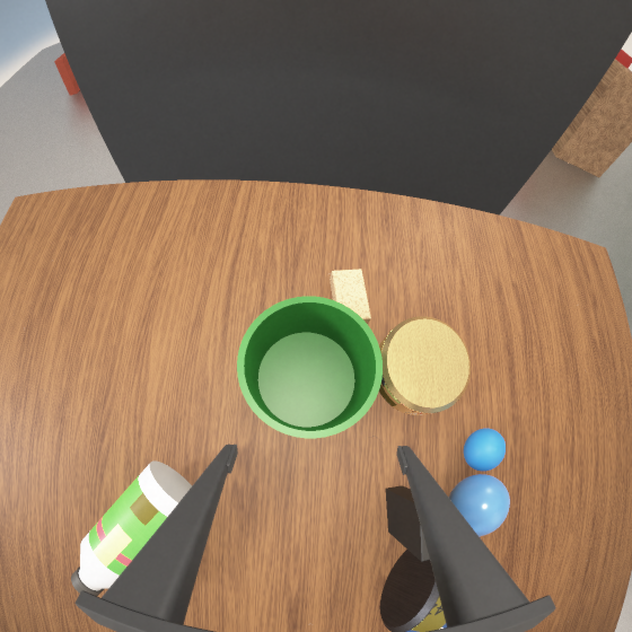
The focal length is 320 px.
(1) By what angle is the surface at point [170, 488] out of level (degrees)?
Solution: 89°
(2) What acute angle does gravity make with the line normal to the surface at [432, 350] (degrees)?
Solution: 0°
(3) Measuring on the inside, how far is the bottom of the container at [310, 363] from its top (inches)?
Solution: 2 inches
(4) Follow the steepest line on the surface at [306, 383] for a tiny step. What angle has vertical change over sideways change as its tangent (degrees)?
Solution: 0°
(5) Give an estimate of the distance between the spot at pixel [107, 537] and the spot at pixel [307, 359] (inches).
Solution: 9 inches
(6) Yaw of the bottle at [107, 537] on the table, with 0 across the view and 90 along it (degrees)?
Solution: 50°
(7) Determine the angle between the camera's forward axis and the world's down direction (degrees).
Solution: 21°
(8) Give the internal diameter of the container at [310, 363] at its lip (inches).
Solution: 4 inches
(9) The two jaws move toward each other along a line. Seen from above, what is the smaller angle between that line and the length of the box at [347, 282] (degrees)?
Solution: 83°
